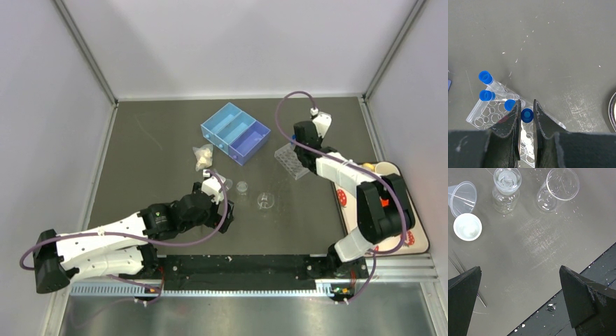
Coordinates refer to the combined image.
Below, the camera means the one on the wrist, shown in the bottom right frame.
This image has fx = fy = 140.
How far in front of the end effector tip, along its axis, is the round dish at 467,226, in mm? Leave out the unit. 101
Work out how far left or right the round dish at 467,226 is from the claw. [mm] 89 to the left
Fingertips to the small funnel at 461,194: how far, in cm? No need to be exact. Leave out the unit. 18
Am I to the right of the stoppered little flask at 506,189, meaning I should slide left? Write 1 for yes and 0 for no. 1
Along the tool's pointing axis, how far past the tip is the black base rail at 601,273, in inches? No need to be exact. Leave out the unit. 3
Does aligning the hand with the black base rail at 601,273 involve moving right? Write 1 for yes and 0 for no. 1
